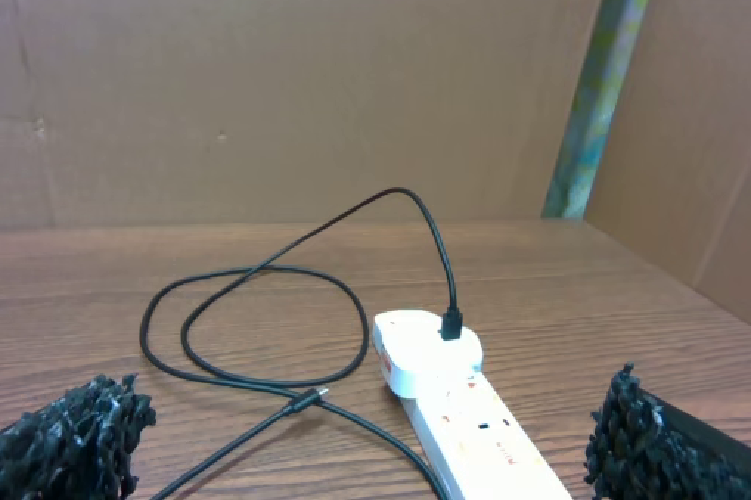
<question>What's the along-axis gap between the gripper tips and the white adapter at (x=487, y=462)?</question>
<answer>12.7 centimetres along the approach axis.</answer>
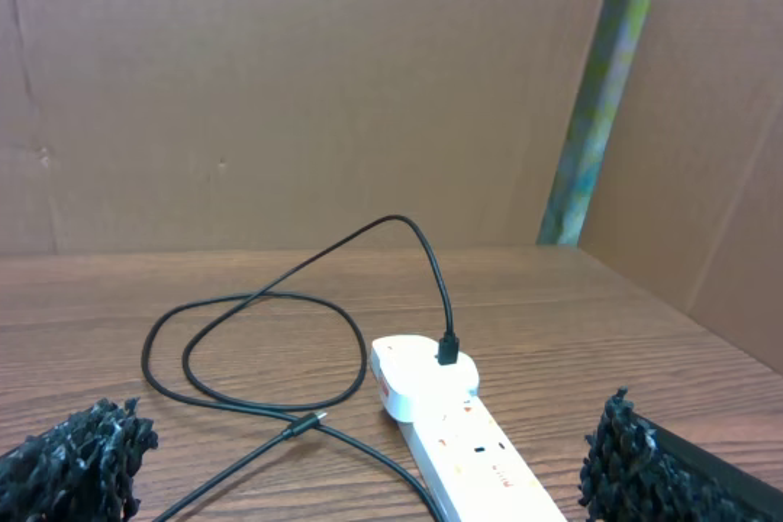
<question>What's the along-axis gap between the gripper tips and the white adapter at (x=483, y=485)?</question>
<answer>12.7 centimetres along the approach axis.</answer>
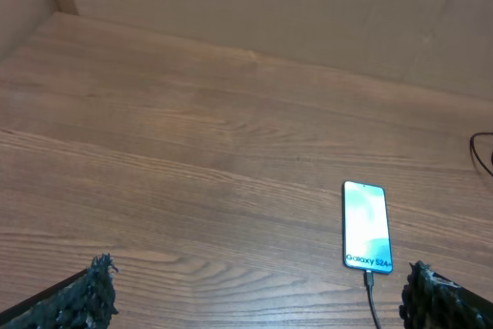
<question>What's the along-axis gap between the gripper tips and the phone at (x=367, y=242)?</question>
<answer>31.9 centimetres along the approach axis.</answer>
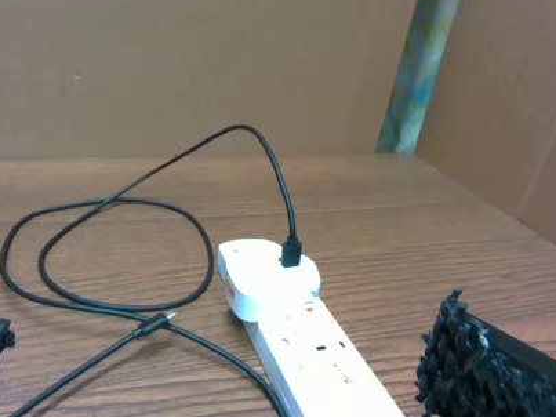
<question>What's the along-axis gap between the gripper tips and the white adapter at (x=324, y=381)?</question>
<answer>12.7 centimetres along the approach axis.</answer>
